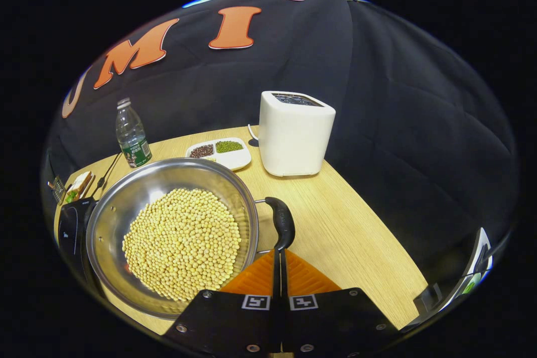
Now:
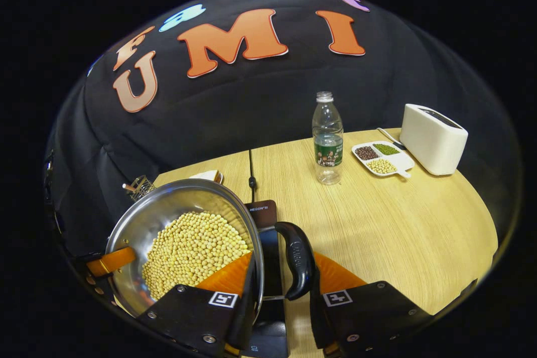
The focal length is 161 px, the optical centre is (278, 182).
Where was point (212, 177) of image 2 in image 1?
[82, 179]
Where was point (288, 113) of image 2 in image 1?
[154, 115]
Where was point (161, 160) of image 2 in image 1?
[74, 161]
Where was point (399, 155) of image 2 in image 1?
[237, 152]
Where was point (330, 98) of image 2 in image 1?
[127, 104]
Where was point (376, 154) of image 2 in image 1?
[211, 153]
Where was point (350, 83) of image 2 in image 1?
[222, 78]
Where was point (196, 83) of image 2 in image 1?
[97, 92]
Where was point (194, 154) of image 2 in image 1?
[91, 157]
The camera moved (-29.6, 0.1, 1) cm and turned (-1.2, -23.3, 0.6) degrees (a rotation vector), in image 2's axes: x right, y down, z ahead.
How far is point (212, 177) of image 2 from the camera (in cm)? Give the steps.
Same point in image 1: (82, 179)
Lens distortion: too large to triangulate
Estimated depth: about 39.2 cm
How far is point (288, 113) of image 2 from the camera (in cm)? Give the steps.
Same point in image 1: (154, 115)
Lens distortion: too large to triangulate
Estimated depth: about 54.1 cm
